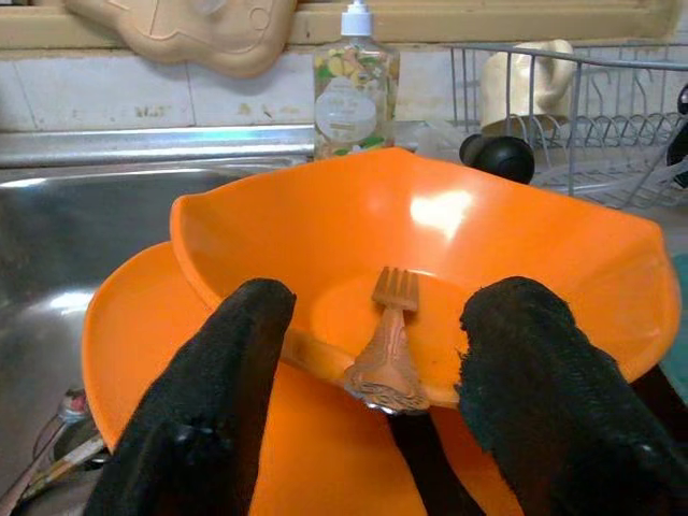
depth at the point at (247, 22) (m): 0.457
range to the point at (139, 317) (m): 0.196
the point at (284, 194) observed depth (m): 0.239
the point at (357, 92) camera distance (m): 0.389
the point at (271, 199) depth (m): 0.232
